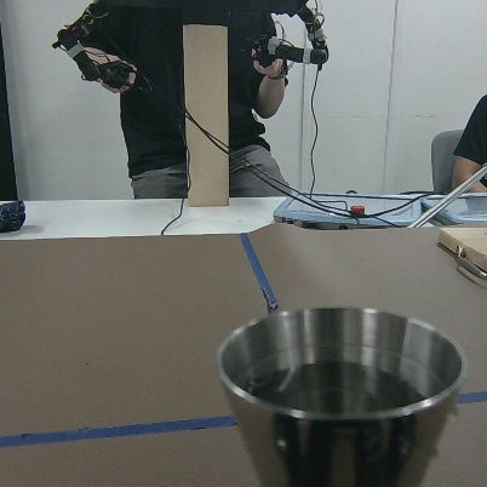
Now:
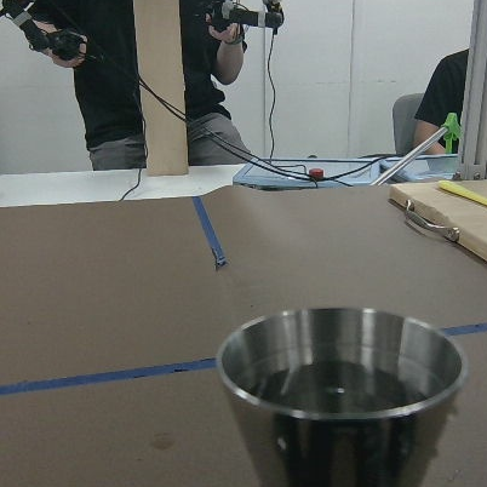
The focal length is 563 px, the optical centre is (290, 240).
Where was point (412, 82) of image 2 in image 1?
[451, 118]
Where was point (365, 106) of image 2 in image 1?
[402, 140]
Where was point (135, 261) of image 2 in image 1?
[187, 300]
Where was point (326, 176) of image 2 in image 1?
[367, 213]
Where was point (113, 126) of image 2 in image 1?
[156, 155]
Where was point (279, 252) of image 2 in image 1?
[330, 297]
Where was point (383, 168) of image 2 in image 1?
[425, 207]
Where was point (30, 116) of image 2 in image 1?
[75, 142]
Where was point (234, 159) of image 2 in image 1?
[273, 191]
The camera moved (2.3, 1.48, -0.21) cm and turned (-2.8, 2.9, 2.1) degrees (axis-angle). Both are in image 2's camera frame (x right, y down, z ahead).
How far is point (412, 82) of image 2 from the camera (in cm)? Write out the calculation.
Match in image 1: (451, 118)
Lens distortion: small
Without the rotation = (451, 118) rotated by (2.8, -2.9, -2.1) degrees = (417, 85)
Disparity in x = 417 - 412 = 5 px, too small to triangulate
Depth ≈ 276.3 cm
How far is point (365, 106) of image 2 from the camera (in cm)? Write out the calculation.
Match in image 1: (402, 140)
Lens distortion: small
Without the rotation = (402, 140) rotated by (2.8, -2.9, -2.1) degrees = (369, 109)
Disparity in x = 369 - 365 = 4 px, too small to triangulate
Depth ≈ 273.9 cm
